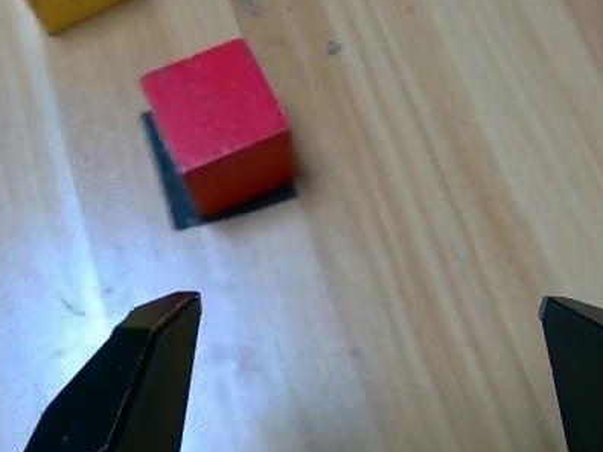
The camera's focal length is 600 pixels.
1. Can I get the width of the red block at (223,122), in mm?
39
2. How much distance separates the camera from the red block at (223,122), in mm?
196
